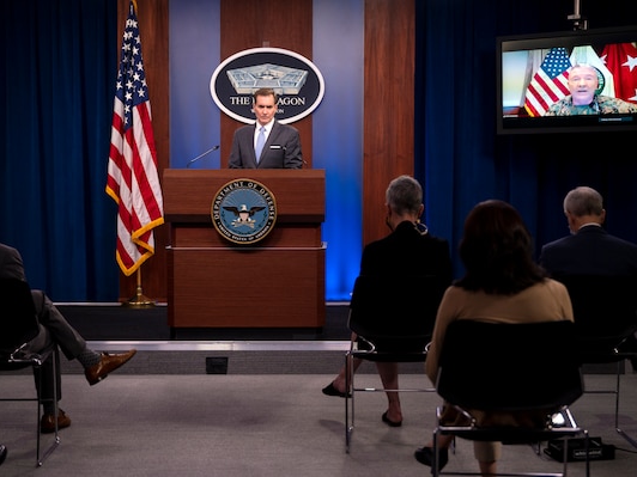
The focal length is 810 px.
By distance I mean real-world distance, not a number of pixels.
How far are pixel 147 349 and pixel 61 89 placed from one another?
10.8ft

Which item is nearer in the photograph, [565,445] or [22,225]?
[565,445]

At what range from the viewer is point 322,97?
7.68 meters

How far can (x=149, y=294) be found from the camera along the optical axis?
762 cm

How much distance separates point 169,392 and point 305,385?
33.1 inches

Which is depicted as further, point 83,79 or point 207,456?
point 83,79

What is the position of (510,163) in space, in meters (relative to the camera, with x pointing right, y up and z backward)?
(1.77, 0.69, -7.50)

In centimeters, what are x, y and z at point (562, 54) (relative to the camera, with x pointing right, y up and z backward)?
(205, 155, -685)

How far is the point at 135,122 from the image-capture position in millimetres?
7081

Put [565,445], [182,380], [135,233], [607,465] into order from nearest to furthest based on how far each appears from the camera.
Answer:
[565,445]
[607,465]
[182,380]
[135,233]

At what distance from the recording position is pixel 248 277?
5.38 metres

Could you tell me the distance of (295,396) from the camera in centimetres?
482

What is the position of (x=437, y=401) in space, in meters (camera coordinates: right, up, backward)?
(0.69, -0.94, -4.69)

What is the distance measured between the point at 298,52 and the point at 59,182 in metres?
2.55

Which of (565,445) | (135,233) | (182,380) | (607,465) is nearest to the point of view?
(565,445)

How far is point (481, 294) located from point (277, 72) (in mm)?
5485

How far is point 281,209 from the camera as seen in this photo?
17.5ft

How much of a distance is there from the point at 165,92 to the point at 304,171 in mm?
2745

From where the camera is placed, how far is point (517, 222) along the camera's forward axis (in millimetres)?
2463

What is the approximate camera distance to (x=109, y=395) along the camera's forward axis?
486cm

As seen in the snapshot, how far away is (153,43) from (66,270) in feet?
7.49

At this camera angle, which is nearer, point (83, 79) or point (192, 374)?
point (192, 374)

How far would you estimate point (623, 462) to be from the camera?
3.67 metres
